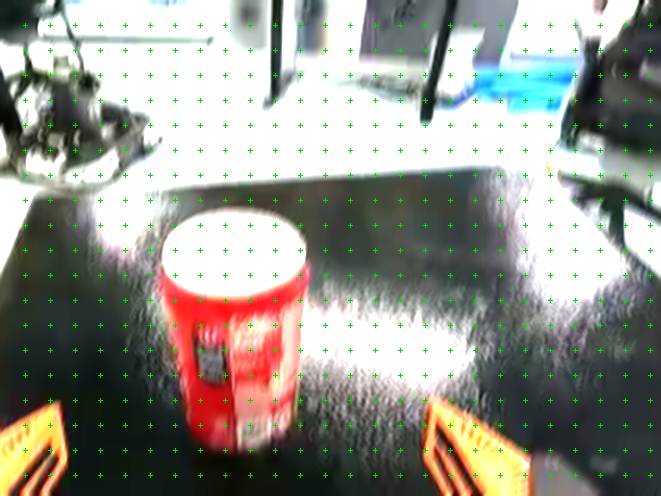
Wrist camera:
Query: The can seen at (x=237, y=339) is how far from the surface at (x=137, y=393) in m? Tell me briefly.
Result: Best guess: 0.103 m.
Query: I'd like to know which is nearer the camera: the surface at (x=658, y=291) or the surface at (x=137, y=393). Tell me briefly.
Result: Pretty sure it's the surface at (x=137, y=393).
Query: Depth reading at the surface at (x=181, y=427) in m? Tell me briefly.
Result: Looks like 0.217 m.
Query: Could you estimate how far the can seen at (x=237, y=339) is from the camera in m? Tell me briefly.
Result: That's 0.167 m.
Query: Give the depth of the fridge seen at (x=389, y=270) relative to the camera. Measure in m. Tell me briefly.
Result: I'd say 0.342 m.
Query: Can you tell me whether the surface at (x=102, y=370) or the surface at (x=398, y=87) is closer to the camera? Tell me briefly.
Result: The surface at (x=102, y=370) is nearer.
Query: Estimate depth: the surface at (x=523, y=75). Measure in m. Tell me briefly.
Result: That's 2.989 m.
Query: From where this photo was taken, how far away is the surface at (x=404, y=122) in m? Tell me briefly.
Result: I'd say 2.695 m.
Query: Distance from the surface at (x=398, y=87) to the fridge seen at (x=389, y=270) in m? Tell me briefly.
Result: Looks like 2.835 m.
